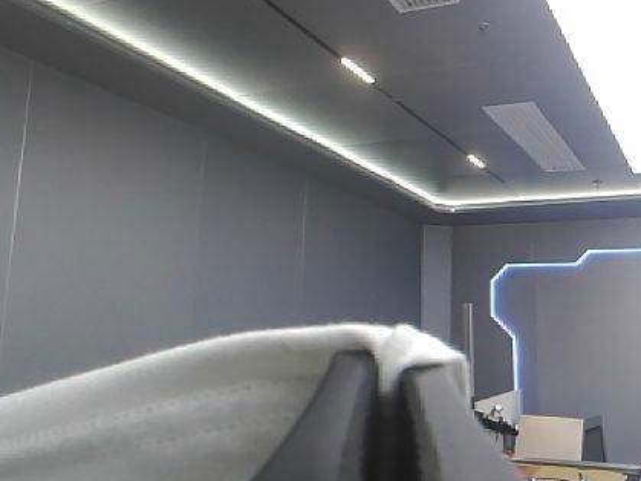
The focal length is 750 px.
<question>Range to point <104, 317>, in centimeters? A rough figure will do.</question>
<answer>309</answer>
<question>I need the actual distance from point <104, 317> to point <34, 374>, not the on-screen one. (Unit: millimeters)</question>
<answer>378</answer>
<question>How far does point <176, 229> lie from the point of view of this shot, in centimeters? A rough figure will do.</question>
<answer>350</answer>
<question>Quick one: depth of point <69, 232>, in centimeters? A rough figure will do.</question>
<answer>297</answer>
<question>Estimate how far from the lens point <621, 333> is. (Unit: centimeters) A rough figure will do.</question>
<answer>523</answer>
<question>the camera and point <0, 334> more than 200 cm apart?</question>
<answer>Yes</answer>
